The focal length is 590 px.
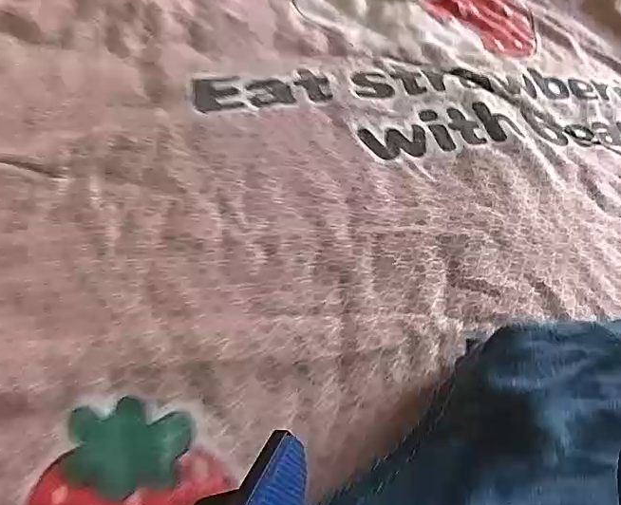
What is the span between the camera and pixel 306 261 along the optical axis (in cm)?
17.6

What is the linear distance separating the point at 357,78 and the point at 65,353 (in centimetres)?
15.2

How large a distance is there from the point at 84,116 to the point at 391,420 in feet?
0.48

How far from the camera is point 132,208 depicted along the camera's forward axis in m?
0.18

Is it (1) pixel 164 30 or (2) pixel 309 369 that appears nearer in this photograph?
(2) pixel 309 369

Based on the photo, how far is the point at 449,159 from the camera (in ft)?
0.69

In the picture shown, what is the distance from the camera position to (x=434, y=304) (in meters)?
0.17

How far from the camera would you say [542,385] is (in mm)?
140

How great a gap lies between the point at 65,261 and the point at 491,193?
0.477ft

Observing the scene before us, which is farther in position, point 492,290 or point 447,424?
point 492,290

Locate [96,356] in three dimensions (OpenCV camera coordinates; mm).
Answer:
(-59, 26, 149)

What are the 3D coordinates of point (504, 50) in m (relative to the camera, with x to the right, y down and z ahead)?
(0.093, -0.104, 0.271)

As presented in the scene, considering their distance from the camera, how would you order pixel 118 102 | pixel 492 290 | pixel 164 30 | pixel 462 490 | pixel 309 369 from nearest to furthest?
pixel 462 490, pixel 309 369, pixel 492 290, pixel 118 102, pixel 164 30

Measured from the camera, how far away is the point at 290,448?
0.365 ft

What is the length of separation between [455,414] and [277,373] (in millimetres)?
48

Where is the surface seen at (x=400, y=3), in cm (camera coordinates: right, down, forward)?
(3.9, -12.6, 27.4)

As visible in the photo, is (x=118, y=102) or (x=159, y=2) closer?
(x=118, y=102)

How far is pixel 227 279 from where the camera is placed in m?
0.17

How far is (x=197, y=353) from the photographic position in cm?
15.4

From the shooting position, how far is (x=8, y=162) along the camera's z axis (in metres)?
0.18

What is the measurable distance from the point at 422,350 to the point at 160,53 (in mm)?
155

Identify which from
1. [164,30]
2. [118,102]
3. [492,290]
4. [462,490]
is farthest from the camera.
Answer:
[164,30]

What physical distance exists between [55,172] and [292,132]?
84mm
